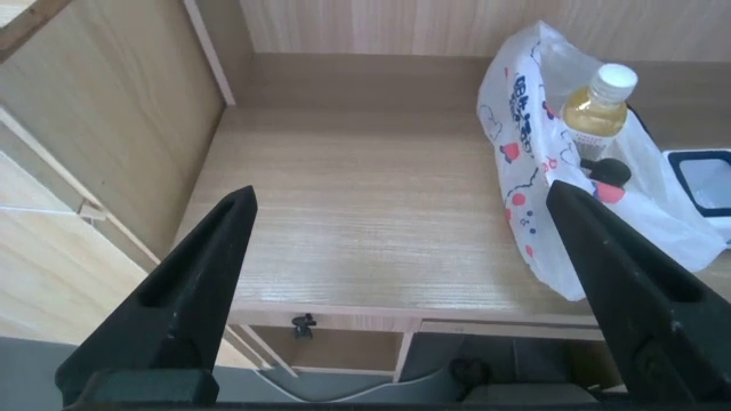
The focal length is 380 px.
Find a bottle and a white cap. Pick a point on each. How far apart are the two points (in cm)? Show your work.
Bottle: at (595, 107), depth ≈ 37.5 cm
White cap: at (612, 83), depth ≈ 35.5 cm
Offset across the image ≈ 1.8 cm
Depth offset = 37.5 − 35.5 = 2.0 cm
Distance = √(offset across the image² + depth offset²) = √(1.8² + 2.0²) = 2.7 cm
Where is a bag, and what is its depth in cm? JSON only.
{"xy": [539, 69], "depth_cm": 43.6}
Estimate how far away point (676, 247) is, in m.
0.30
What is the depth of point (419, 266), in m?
0.43
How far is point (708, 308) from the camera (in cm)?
7.7
